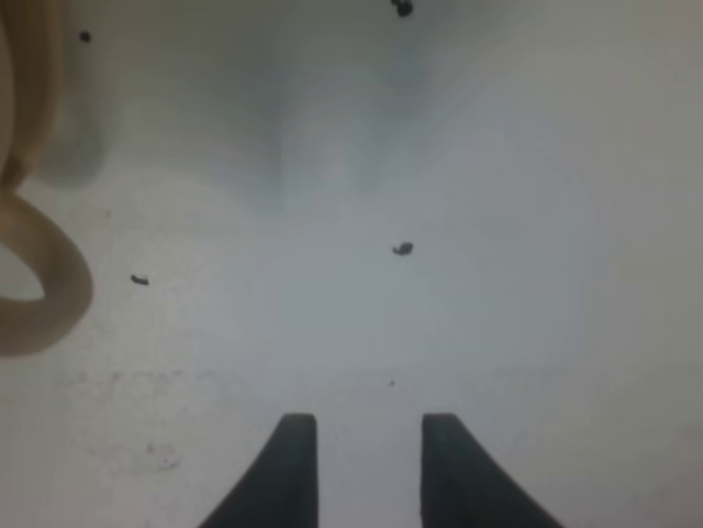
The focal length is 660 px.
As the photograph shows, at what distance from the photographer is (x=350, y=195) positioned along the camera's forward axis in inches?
7.14

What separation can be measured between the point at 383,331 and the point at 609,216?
0.252 feet

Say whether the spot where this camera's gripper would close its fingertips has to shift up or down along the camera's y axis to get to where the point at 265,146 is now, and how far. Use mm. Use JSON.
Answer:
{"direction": "up", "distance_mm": 61}

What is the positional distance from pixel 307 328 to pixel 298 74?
0.236 ft

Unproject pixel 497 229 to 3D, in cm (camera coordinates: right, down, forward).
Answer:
(4.1, -1.2, 19.6)

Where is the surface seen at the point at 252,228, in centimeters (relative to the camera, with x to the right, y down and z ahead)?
(-2.8, -1.1, 17.8)

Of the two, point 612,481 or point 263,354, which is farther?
point 612,481

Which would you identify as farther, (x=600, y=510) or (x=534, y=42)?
(x=600, y=510)

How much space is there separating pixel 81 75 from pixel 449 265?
10.9 cm

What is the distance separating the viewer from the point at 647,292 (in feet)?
0.724

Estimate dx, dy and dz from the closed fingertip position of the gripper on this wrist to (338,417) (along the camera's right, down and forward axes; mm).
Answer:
(-9, 17, 87)

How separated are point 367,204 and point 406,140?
20mm

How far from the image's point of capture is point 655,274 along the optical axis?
21.8 centimetres

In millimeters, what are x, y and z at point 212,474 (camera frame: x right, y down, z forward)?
(-45, 64, 208)

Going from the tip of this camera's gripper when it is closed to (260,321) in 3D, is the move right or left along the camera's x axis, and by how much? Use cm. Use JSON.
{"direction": "left", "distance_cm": 3.1}

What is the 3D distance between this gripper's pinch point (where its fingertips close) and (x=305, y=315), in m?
0.074

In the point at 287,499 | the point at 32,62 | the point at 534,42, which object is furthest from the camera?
the point at 534,42

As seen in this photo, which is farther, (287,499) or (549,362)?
(549,362)

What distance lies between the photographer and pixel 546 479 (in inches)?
9.68

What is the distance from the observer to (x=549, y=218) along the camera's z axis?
0.199 meters

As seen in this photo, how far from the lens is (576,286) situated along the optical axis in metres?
0.212

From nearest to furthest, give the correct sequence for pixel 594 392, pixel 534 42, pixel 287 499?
pixel 287 499
pixel 534 42
pixel 594 392

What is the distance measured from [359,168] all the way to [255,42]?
1.63 inches

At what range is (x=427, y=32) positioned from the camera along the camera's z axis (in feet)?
0.551

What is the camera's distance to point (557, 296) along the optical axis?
8.33 inches

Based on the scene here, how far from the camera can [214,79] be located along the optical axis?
0.161m
